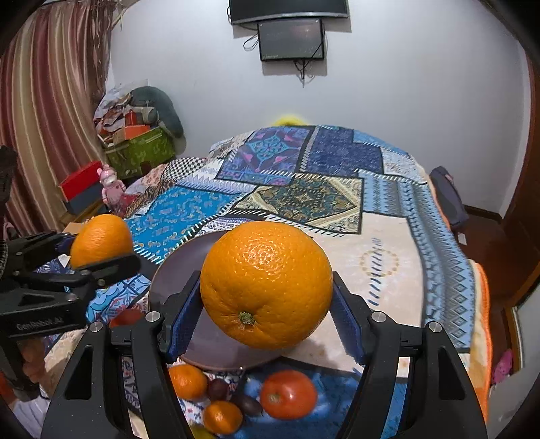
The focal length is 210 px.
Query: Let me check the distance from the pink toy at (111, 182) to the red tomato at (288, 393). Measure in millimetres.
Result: Just about 1054 millimetres.
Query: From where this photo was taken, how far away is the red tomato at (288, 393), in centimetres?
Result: It's about 12.0 centimetres away.
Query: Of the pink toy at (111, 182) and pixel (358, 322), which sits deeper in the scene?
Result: That would be the pink toy at (111, 182).
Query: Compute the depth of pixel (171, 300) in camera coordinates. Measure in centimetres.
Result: The camera is 8.4 centimetres from pixel (171, 300).
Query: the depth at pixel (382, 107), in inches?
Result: That's 40.1 inches.
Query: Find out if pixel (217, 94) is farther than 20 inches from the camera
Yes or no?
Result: Yes.
